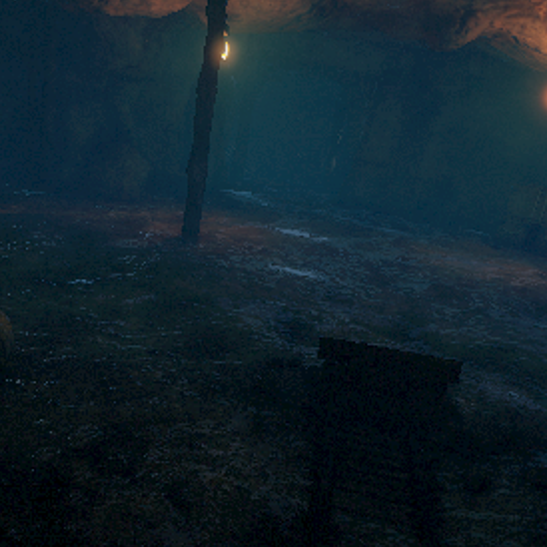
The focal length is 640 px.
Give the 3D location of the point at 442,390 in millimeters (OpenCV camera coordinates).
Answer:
(1419, 1021, 5586)

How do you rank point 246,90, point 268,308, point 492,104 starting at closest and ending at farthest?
point 268,308
point 492,104
point 246,90

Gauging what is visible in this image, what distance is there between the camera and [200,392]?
19.7 feet

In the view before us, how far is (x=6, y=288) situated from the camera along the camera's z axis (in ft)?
27.7

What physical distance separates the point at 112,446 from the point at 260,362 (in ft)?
8.16

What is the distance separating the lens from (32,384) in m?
5.49

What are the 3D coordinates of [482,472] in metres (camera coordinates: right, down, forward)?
(1.66, 1.60, 5.16)

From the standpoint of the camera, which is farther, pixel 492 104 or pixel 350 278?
pixel 492 104

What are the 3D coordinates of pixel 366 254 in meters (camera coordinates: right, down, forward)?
(2.00, -0.30, 15.08)

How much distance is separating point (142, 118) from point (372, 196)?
27.8 feet

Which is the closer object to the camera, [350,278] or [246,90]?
[350,278]

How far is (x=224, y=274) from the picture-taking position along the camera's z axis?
10.8m

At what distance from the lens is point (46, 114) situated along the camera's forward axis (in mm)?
17364

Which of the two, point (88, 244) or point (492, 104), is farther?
point (492, 104)

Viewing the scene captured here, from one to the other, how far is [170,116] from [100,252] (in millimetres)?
11499

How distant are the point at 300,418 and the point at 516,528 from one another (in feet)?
6.56

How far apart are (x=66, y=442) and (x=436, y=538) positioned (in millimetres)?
2695

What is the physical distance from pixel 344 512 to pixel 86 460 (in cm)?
186

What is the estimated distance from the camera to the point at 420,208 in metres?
24.4

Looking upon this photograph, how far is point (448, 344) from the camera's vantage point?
355 inches

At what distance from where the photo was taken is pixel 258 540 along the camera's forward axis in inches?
149

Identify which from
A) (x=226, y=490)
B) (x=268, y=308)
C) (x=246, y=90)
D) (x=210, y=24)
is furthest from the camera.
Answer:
(x=246, y=90)

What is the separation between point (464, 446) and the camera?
5829mm
